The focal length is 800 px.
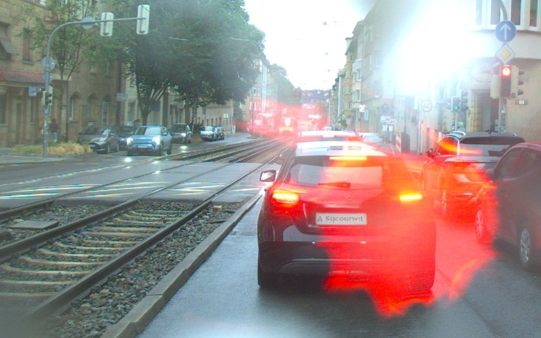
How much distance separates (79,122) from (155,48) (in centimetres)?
705

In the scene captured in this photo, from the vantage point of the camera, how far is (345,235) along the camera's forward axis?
7501 millimetres

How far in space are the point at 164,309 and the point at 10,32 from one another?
39051 millimetres

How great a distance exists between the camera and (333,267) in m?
7.51

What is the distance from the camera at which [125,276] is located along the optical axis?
29.2 feet

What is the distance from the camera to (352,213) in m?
7.50

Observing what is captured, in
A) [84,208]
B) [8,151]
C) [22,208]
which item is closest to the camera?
[22,208]

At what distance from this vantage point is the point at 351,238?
24.6 feet

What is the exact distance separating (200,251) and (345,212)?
285 cm

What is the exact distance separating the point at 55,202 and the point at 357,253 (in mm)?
10192

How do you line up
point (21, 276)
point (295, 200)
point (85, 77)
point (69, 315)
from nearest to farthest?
point (69, 315) < point (295, 200) < point (21, 276) < point (85, 77)

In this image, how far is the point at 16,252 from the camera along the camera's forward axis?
34.0 feet

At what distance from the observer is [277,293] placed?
25.1 feet

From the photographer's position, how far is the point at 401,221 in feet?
24.6

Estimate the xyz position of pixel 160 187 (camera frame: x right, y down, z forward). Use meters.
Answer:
(-2.75, 0.42, 20.66)

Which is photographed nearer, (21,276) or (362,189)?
(362,189)

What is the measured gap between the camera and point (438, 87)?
4594cm

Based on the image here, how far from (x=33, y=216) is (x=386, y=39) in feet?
197

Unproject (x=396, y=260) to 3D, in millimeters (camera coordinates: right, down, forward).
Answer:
(1174, 813, 7476)

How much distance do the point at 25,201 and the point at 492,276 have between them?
32.8 feet

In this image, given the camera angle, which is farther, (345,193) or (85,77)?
(85,77)

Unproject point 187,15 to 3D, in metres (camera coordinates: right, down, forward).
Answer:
(-5.87, -10.39, 57.26)

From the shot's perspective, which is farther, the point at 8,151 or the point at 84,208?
the point at 8,151
